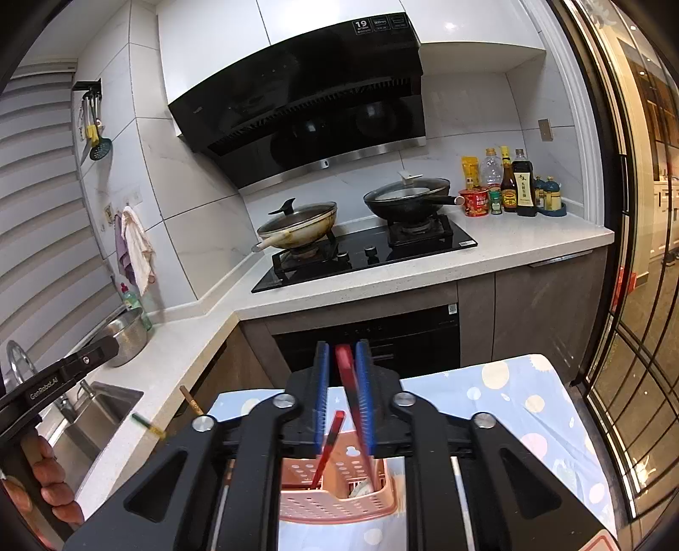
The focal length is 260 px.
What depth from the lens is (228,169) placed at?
1028mm

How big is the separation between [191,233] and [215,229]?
0.156 m

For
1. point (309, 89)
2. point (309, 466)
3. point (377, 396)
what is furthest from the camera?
point (309, 89)

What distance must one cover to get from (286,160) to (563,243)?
109.0 cm

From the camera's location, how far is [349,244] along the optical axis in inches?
41.02

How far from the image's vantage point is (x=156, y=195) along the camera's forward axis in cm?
66.2

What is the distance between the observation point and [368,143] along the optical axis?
0.981 metres

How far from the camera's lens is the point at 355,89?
0.713m

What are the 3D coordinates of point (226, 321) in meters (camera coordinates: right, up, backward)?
(-0.348, -0.110, -0.740)

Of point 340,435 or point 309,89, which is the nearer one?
point 340,435

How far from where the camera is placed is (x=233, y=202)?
3.694 feet

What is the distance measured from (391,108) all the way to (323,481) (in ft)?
3.593

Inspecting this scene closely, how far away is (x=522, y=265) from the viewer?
2.015 ft

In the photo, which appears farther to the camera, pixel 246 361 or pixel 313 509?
pixel 246 361

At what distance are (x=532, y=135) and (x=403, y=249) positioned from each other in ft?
2.888

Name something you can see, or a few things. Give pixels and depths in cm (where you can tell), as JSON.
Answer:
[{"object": "red chopstick", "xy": [347, 373]}, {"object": "blue planet-print cloth", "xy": [509, 403], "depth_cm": 31.9}]

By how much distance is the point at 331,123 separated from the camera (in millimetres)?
898

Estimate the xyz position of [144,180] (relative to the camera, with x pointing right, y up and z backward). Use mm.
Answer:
(-642, 343, -632)
